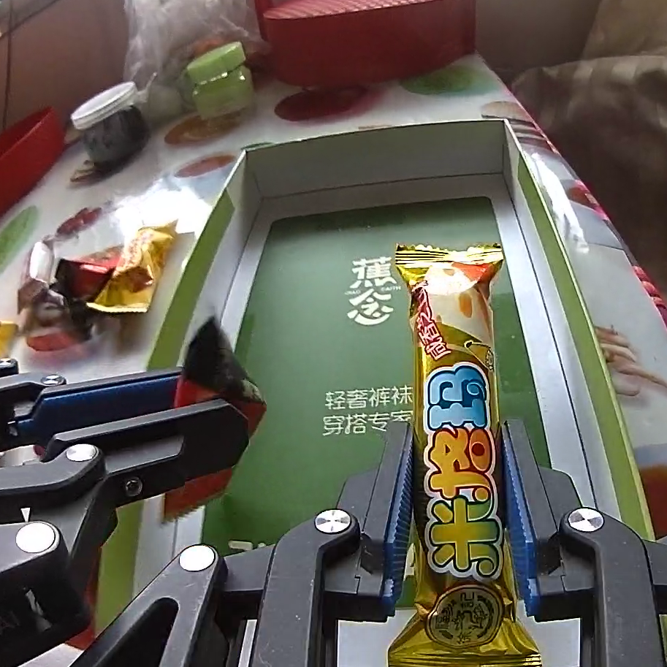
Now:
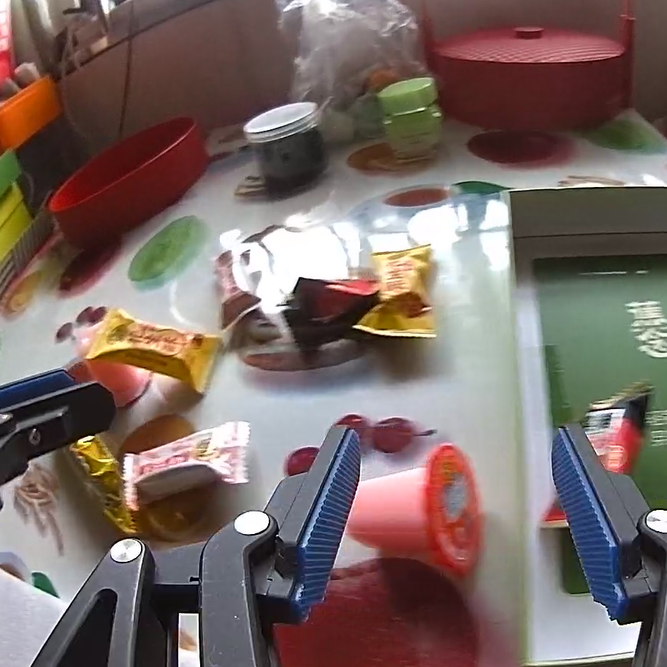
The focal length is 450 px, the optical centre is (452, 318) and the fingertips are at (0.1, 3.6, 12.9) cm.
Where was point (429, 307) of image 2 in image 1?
[152, 281]
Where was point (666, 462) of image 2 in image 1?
[329, 454]
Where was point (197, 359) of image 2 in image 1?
out of view
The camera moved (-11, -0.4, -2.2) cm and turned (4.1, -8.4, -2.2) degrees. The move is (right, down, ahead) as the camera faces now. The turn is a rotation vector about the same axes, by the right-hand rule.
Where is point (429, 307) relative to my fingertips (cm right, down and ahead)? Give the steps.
In image 1: (152, 281)
Lens distortion: too large to triangulate
Depth by eye ≈ 23.5 cm
Right of the camera = (x - centre x) × depth / focal length = (429 - 452) × 23.5 / 450 = -1.2 cm
Down from the camera = (y - centre y) × depth / focal length = (307 - 318) × 23.5 / 450 = -0.6 cm
Offset = (right, down, depth) - fingertips = (-1.2, -0.6, 23.5) - (0.1, 3.6, 12.9) = (-1.3, -4.2, 10.6) cm
If I closed now, would that point be between the fingertips? no
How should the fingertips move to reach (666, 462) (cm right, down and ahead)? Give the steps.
In image 1: (329, 454)
Lens distortion: too large to triangulate
Depth by eye ≈ 16.6 cm
Right of the camera ≈ 9.0 cm
Down from the camera ≈ 6.0 cm
Offset = (right, down, depth) - fingertips = (9.0, 6.0, 16.6) - (0.1, 3.6, 12.9) = (8.9, 2.4, 3.7) cm
If I closed now, would that point be between the fingertips? no
